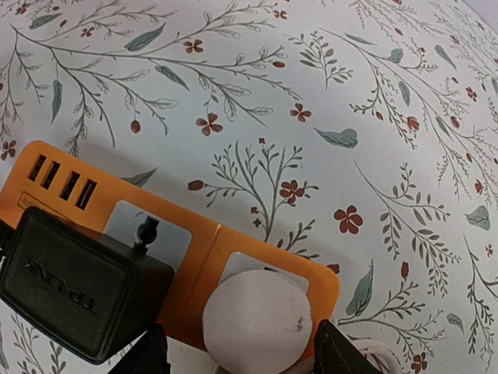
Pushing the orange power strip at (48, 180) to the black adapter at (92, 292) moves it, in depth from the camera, closer
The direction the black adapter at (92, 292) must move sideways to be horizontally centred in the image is right.
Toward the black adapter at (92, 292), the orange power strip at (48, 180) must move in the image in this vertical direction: down.
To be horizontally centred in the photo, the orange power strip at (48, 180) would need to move right.
